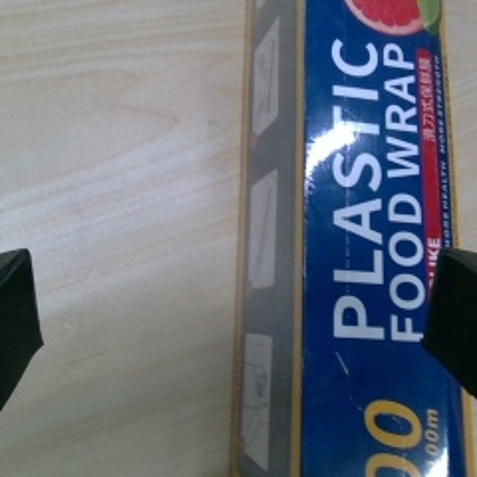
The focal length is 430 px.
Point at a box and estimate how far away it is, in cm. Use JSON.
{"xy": [350, 408], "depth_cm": 10.6}
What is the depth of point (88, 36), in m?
0.16
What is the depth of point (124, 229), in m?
0.15
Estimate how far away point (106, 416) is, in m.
0.14
